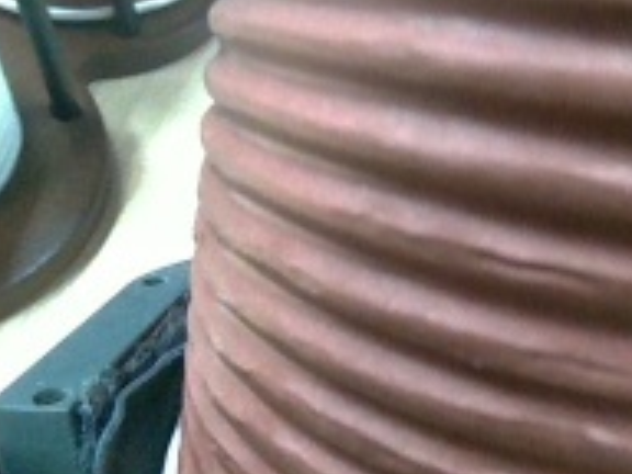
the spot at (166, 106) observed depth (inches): 10
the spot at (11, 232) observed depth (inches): 8
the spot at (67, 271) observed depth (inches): 8
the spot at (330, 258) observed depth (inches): 2
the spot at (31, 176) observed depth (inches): 9
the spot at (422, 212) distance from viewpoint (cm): 4
